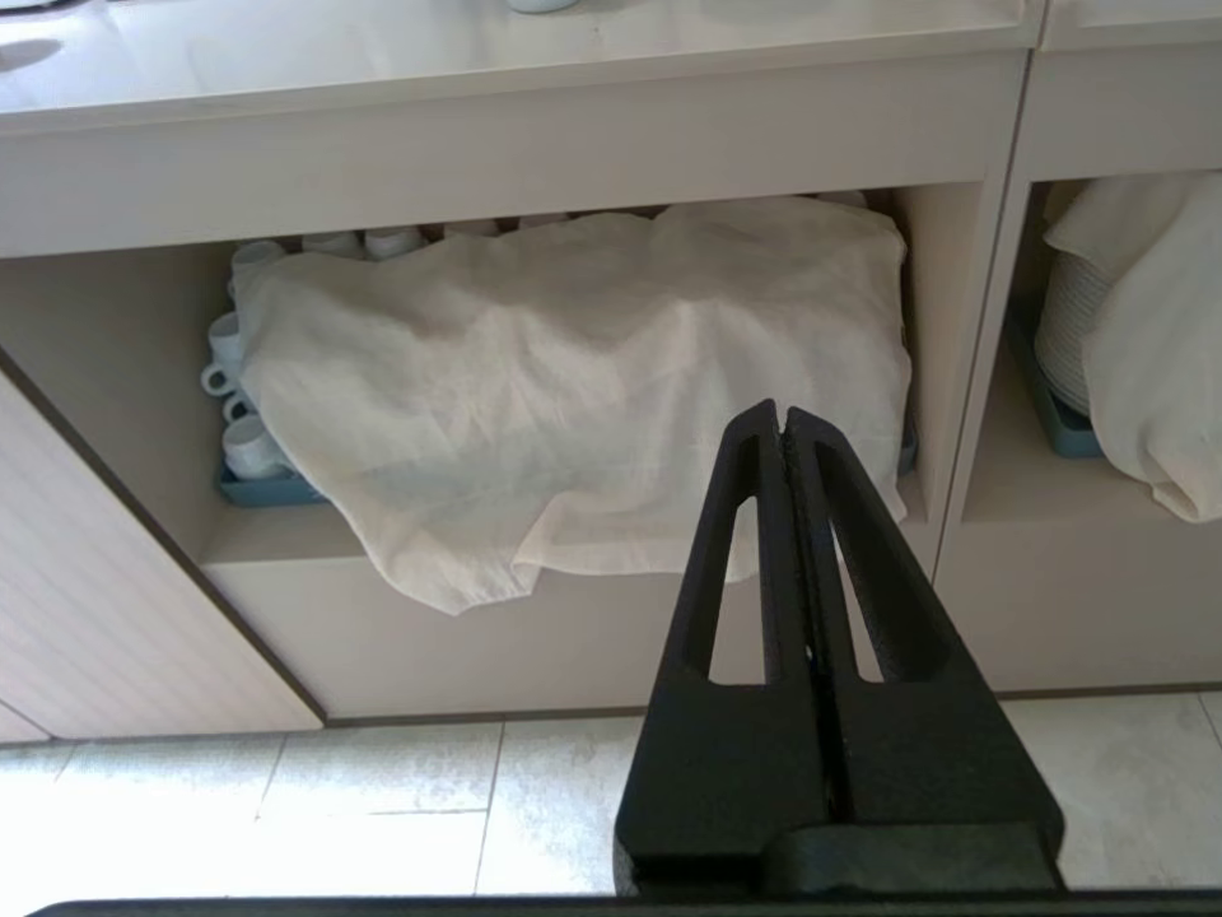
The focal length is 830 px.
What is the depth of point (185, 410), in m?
0.900
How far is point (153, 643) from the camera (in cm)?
99.0
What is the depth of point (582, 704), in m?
1.130
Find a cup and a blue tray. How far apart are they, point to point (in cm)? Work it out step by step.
Cup: at (253, 454), depth ≈ 92.0 cm
Blue tray: at (1068, 428), depth ≈ 89.8 cm
Offset in the image plane ≈ 89.9 cm
Depth offset = 92.0 - 89.8 = 2.2 cm
Total distance = √(offset in the image plane² + depth offset²) = √(89.9² + 2.2²) = 89.9 cm
